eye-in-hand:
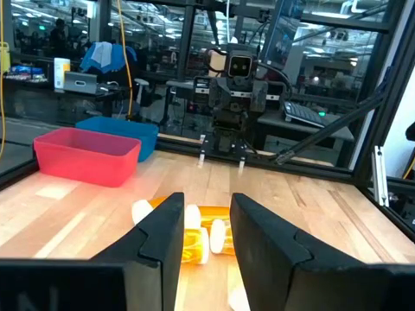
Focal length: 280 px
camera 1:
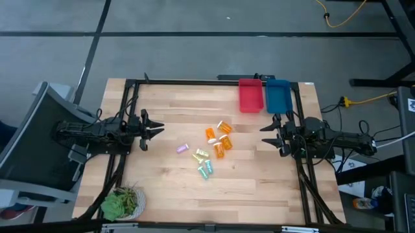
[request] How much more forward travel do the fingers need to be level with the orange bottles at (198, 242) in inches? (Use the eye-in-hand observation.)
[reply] Approx. 8.1 inches
